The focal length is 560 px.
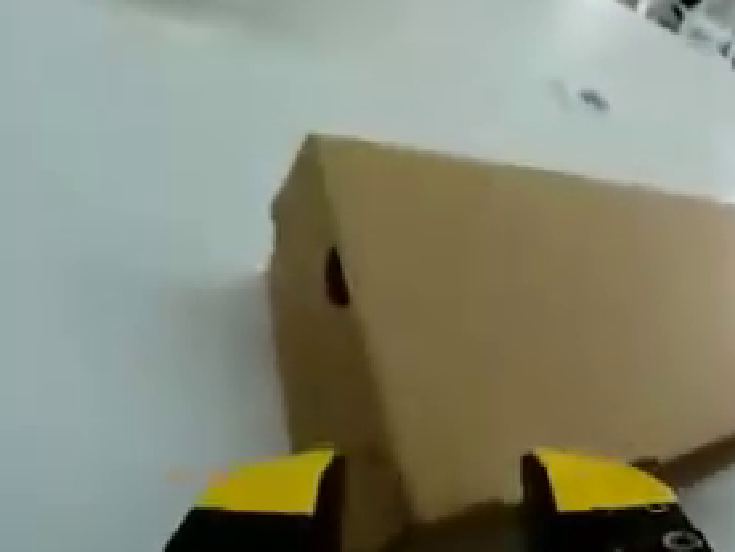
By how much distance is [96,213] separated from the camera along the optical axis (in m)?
0.27

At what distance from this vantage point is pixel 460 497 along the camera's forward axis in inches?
5.23

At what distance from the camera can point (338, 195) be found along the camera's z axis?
18.9 centimetres

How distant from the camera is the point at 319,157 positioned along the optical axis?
202mm

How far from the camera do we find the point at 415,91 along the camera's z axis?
0.45 meters

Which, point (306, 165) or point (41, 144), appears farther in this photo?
point (41, 144)

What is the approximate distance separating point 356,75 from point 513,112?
15.1cm

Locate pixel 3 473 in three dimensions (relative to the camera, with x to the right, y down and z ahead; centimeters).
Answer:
(-14.4, 8.1, 17.7)

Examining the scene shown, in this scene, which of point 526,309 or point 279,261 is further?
point 279,261

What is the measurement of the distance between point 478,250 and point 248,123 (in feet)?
0.71

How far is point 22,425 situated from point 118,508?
0.05 meters

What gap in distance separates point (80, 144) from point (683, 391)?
324 mm

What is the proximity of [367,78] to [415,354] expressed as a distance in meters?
0.34

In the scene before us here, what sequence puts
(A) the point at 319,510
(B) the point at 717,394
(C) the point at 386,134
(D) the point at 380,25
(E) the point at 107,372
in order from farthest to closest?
(D) the point at 380,25, (C) the point at 386,134, (E) the point at 107,372, (B) the point at 717,394, (A) the point at 319,510

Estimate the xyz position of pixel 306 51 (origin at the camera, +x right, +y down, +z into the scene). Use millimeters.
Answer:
(-53, -181, 432)

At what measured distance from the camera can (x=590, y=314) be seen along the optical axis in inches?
7.36

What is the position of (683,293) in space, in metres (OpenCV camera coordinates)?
(0.134, 0.010, 0.214)

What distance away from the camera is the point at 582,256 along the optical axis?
20.8cm

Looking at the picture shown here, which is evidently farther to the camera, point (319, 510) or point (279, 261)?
point (279, 261)

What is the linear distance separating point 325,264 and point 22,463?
0.484 feet

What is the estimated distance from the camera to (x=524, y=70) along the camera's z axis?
55.8 cm

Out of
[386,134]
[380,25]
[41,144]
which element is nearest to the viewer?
[41,144]

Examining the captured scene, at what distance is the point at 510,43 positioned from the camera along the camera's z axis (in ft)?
1.95
